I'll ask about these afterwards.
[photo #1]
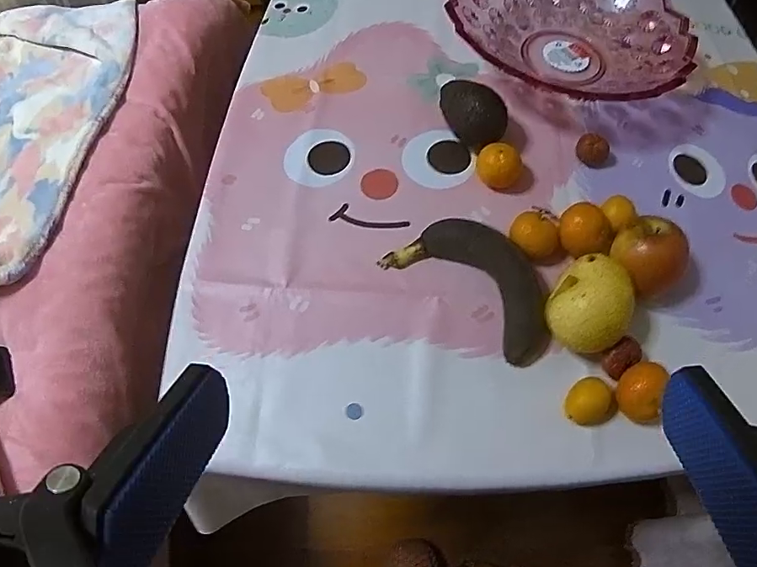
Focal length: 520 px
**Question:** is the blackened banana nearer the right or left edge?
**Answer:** right

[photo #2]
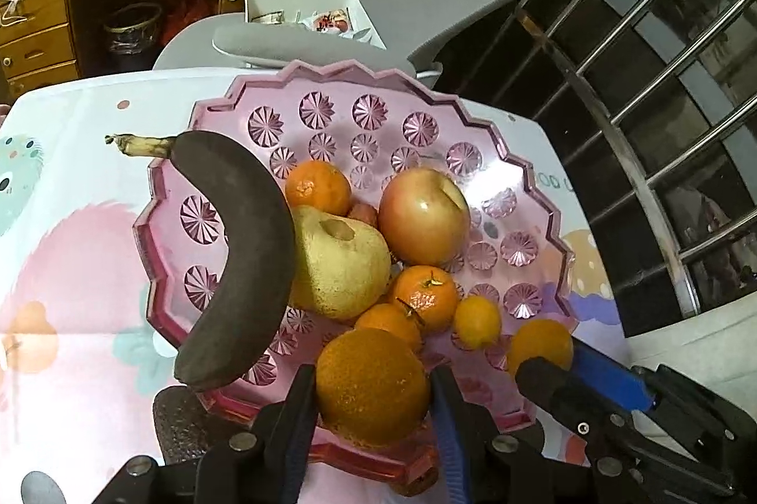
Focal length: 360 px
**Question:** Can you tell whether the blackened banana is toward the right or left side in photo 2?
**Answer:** left

